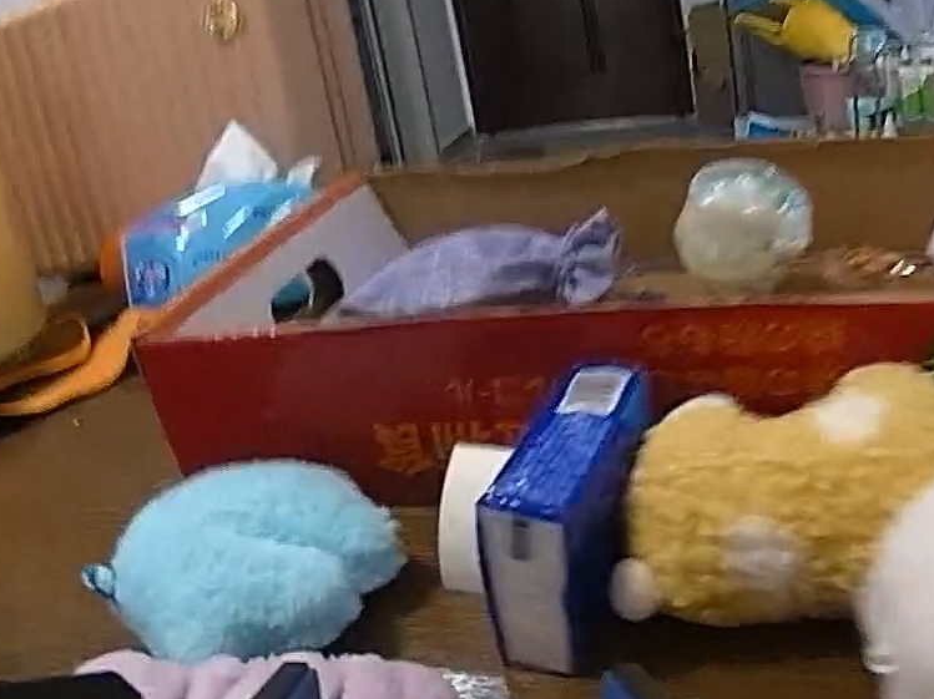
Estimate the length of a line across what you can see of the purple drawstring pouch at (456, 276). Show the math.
True span ≈ 12.7 cm
Opposite edges: (354, 291), (618, 253)
Apparent span = √((618 − 354)² + (291 − 253)²) = 267 px
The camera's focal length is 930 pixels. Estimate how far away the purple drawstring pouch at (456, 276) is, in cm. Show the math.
Distance = focal length × true span / apparent span = 930 × 12.7 / 267 = 44.2 cm
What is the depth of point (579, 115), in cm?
462.6
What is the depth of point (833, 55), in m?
2.268
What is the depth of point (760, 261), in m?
0.394
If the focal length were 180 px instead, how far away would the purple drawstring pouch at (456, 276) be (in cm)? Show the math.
Distance = focal length × true span / apparent span = 180 × 12.7 / 267 = 8.6 cm
